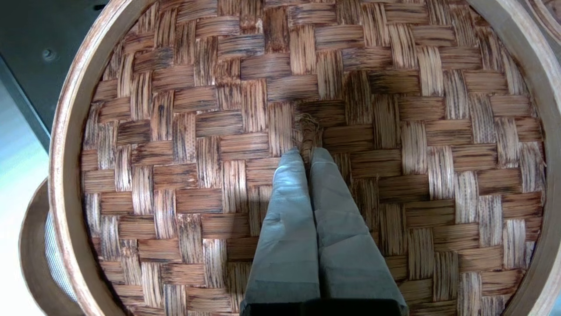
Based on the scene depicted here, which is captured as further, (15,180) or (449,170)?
(15,180)

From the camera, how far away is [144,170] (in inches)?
6.52

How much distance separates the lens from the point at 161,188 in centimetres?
16.6

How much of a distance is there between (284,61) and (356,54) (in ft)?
0.134

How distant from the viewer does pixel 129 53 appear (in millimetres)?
161

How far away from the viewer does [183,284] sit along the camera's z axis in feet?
0.537

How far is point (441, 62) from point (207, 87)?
5.14 inches

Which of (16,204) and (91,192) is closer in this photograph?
(91,192)

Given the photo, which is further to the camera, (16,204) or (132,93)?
(16,204)

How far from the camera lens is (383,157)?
15.2 centimetres

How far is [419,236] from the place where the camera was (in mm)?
153

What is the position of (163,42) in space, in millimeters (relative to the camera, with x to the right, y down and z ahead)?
(-69, -68, 161)

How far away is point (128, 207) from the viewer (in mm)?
166

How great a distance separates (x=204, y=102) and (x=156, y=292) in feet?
0.371

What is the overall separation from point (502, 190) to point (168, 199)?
0.609 ft

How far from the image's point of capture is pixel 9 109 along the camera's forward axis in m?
0.425

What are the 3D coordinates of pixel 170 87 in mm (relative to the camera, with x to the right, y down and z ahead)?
(-65, -42, 162)

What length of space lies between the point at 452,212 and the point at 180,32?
0.594 ft

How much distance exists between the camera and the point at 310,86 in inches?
6.30

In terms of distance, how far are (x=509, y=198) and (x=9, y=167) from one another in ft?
1.978

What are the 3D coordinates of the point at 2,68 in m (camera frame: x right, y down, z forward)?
(-0.424, -0.141, 0.423)
